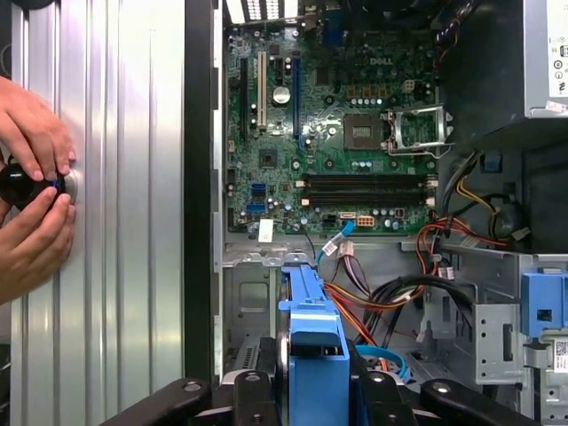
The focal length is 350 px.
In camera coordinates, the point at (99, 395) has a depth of 428 mm.
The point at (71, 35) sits 429 mm from the camera.
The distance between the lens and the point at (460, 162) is 417 mm.
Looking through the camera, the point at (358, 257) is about 417 mm away.
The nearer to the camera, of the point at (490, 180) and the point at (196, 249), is the point at (196, 249).
